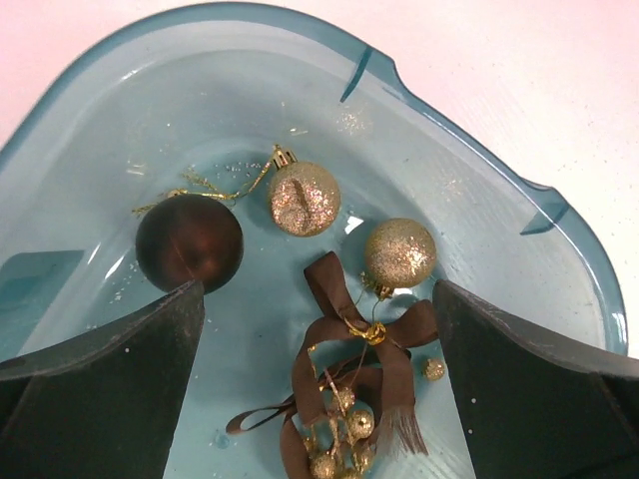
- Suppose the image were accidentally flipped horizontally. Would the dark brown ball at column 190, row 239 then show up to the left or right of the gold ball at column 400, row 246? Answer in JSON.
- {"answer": "right"}
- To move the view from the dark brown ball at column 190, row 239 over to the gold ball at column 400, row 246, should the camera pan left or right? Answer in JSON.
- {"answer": "right"}
